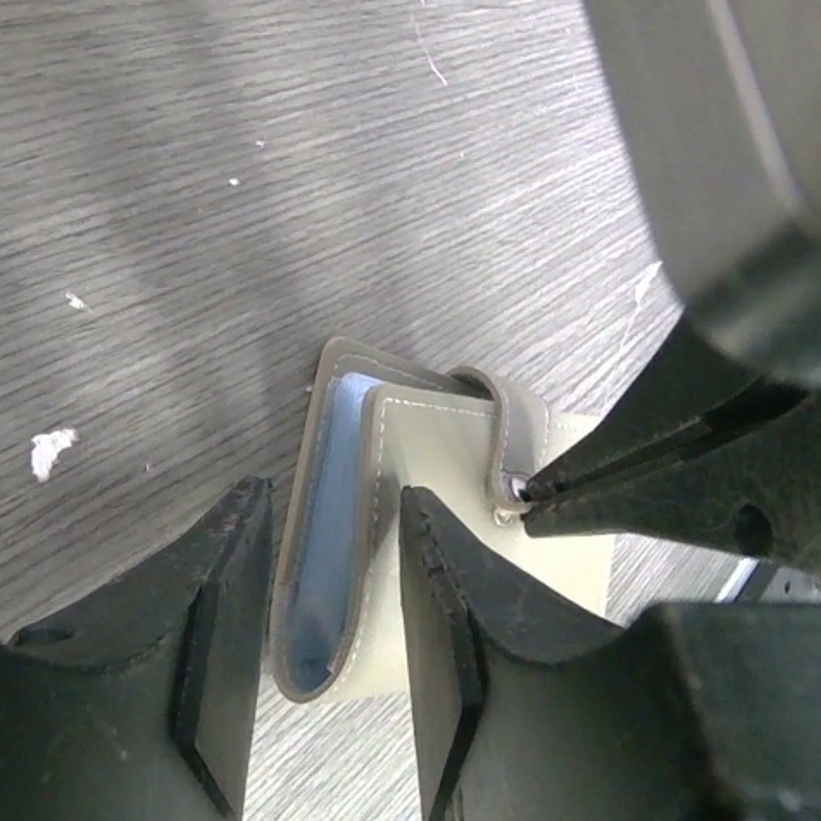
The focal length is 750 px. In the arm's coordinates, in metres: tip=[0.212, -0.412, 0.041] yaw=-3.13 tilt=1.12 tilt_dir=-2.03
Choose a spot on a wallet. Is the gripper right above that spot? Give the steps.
Wallet: at (452, 433)
Going straight down, the gripper lands at: (330, 501)
Offset right in the image ~ 0.030 m
Offset up in the image ~ 0.014 m
Image right, in the arm's axes = (cos(yaw), sin(yaw)) = (cos(-3.13), sin(-3.13)) = (-1.000, -0.012)
Image up, in the arm's axes = (-sin(yaw), cos(yaw)) = (0.012, -1.000)
Move = offset right * image right + offset up * image up = 0.030 * (-1.000, -0.012) + 0.014 * (0.012, -1.000) = (-0.030, -0.014) m
New position = tip + move = (0.212, -0.412) + (-0.030, -0.014) = (0.182, -0.426) m
Length of the move = sqrt((-0.030)**2 + (-0.014)**2) = 0.033 m
Lined up (within 0.02 m)? 0.033 >= 0.02, so no
